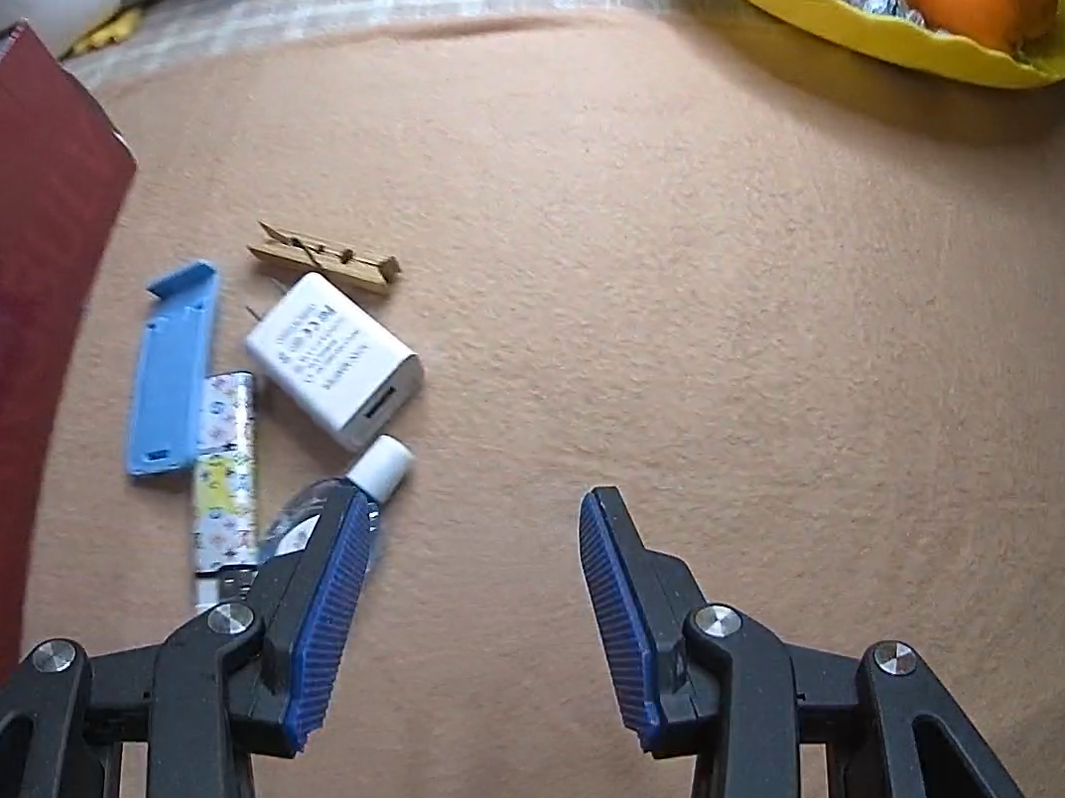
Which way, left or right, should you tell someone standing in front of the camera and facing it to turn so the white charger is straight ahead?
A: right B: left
A

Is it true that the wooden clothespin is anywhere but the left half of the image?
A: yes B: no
B

